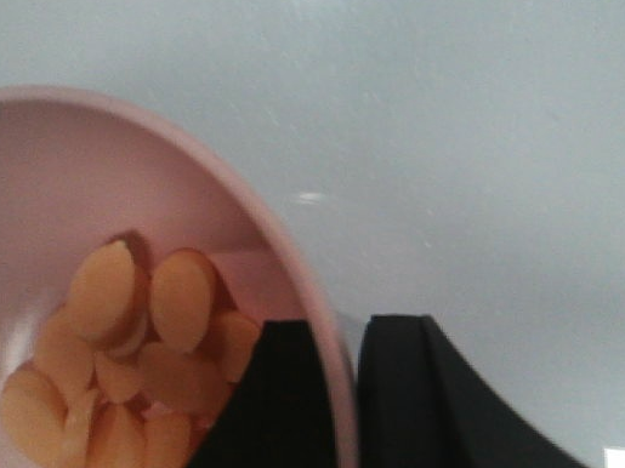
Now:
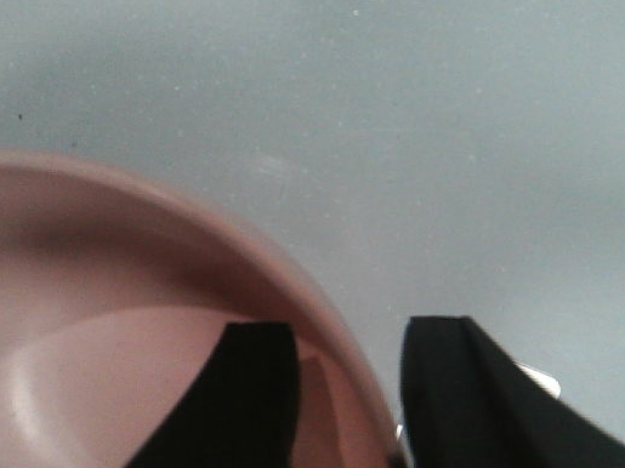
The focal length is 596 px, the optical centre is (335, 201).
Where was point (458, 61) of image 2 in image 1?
[274, 152]
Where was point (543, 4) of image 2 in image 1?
[319, 92]
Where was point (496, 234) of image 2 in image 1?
[343, 270]
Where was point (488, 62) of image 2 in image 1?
[295, 145]
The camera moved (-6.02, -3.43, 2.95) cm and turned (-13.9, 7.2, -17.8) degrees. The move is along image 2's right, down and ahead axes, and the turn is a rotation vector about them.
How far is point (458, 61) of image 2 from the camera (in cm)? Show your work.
Match in image 1: (274, 152)
Lens distortion: small
With the camera's turn undone = (274, 152) rotated by (13.9, -7.2, 17.8) degrees = (235, -30)
Disparity in x = 235 - 458 = -223 px
Pixels from centre = 235 - 335 = -100 px
Depth = (focal length * move right - pixels from centre * move ahead) / disparity = (596 * (-6.02) - (-100) * 2.95) / (-223) = (-3587.92 - (-295)) / (-223) = -3292.92 / (-223) = 14.8 cm
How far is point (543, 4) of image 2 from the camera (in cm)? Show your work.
Match in image 1: (319, 92)
Lens distortion: small
With the camera's turn undone = (319, 92) rotated by (13.9, -7.2, 17.8) degrees = (301, -79)
Disparity in x = 301 - 543 = -242 px
Pixels from centre = 301 - 335 = -34 px
Depth = (focal length * move right - pixels from centre * move ahead) / disparity = (596 * (-6.02) - (-34) * 2.95) / (-242) = (-3587.92 - (-100.3)) / (-242) = -3487.62 / (-242) = 14.4 cm
